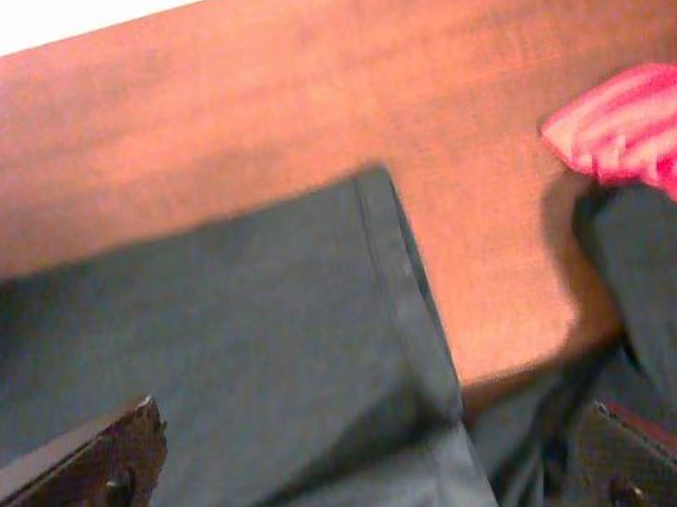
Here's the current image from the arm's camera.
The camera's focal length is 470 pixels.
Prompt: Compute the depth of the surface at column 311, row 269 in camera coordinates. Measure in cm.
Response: ~32.7 cm

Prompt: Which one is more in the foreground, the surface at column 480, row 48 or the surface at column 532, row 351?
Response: the surface at column 532, row 351

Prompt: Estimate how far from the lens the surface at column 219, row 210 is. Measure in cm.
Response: ~35.0 cm

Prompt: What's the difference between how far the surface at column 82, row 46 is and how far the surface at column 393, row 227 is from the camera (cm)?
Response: ~8.5 cm

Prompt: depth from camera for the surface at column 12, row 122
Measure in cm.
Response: ~40.1 cm

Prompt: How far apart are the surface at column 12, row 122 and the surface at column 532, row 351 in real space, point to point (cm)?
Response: ~44.2 cm

